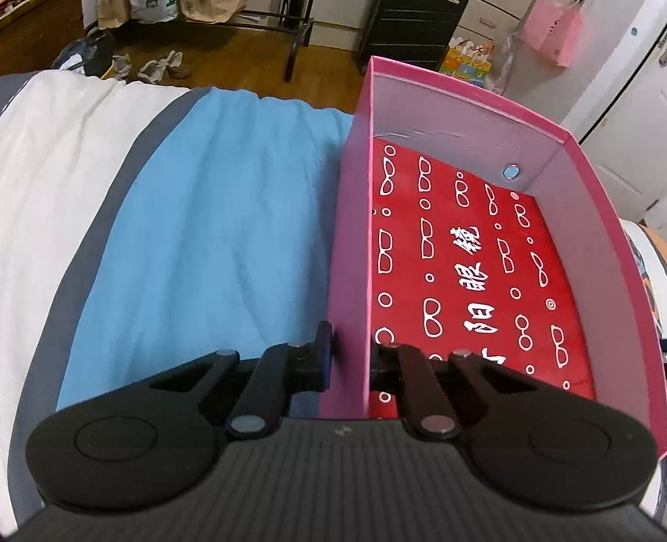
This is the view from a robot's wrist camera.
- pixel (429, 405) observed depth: 6.7 centimetres
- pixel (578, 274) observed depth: 22.0 centimetres
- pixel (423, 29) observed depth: 103.0 centimetres
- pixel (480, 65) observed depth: 126.7 centimetres
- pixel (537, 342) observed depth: 20.4 centimetres
